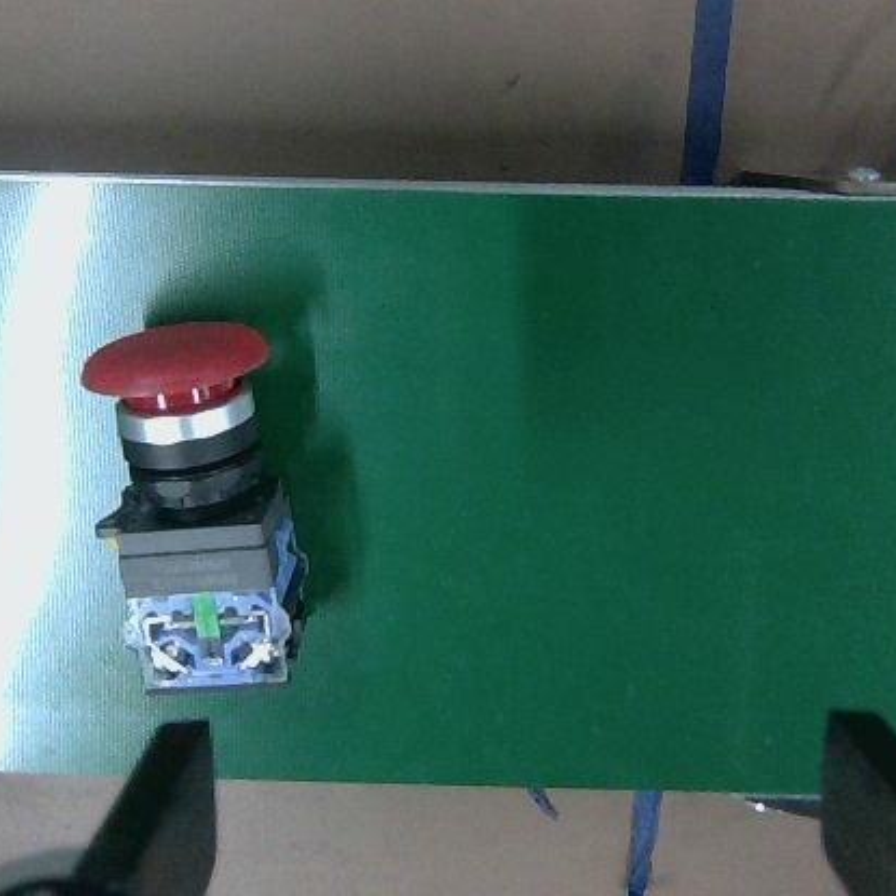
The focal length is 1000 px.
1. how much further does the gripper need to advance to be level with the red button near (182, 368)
roughly 0.052 m
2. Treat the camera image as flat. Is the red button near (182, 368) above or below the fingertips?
above
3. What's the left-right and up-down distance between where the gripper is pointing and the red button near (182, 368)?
0.064 m left and 0.054 m up
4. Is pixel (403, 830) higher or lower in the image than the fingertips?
lower
